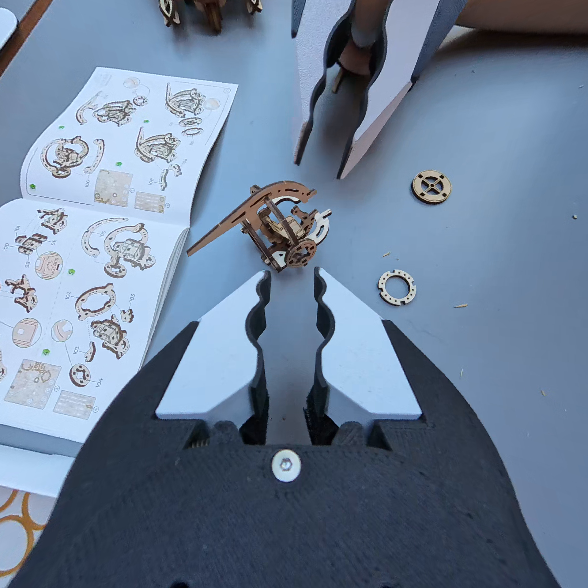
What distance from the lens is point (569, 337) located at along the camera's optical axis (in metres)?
0.16

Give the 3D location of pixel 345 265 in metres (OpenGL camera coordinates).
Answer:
(0.037, 0.021, -0.180)

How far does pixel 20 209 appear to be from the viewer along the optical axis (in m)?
0.19

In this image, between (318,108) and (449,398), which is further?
(318,108)

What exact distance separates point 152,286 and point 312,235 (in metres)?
0.12

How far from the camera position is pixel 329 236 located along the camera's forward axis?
7.34 inches

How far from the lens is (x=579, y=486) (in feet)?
0.46

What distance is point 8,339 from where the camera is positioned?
0.545ft

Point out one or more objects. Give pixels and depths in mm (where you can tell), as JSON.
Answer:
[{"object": "spoked wooden disc", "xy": [431, 186], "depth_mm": 193}, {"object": "open instruction booklet", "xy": [105, 229], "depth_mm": 181}, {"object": "grey table", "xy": [477, 127], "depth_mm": 211}, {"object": "thin notched ring", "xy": [397, 288]}]

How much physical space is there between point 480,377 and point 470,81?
0.26 metres

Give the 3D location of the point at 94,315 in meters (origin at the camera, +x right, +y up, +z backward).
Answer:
(-0.136, -0.015, -0.168)

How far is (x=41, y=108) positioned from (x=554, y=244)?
0.44 m

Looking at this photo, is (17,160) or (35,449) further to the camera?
(17,160)

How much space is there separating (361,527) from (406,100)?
0.29 meters

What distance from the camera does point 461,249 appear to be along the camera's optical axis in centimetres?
18.2

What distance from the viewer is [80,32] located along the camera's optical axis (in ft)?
0.82

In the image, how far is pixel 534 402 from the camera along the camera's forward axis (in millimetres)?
153

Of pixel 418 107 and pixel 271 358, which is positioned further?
pixel 418 107
